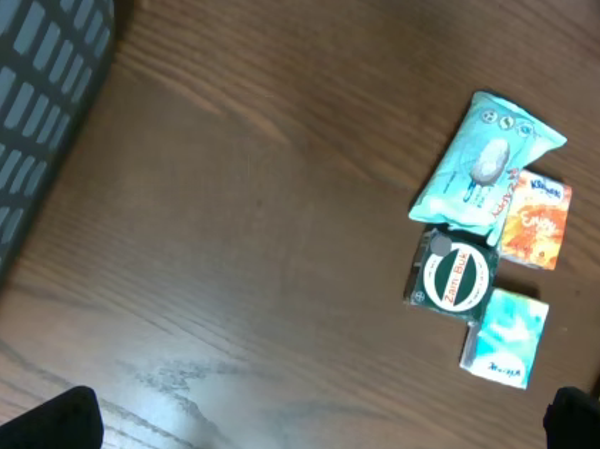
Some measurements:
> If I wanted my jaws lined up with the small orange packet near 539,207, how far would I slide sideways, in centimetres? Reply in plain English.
The lateral move that lines the hand up with the small orange packet near 539,207 is 18.1 centimetres right.
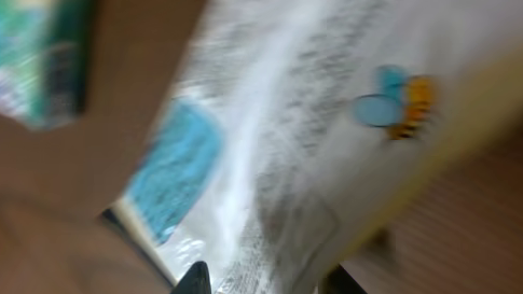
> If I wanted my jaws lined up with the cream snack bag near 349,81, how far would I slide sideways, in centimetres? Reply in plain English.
The lateral move that lines the hand up with the cream snack bag near 349,81 is 4.0 centimetres right.
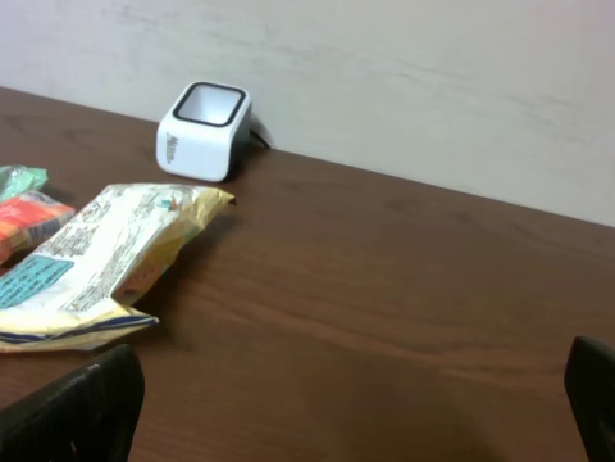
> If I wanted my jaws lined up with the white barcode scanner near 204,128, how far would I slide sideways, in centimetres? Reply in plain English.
The lateral move that lines the hand up with the white barcode scanner near 204,128 is 17.0 centimetres left.
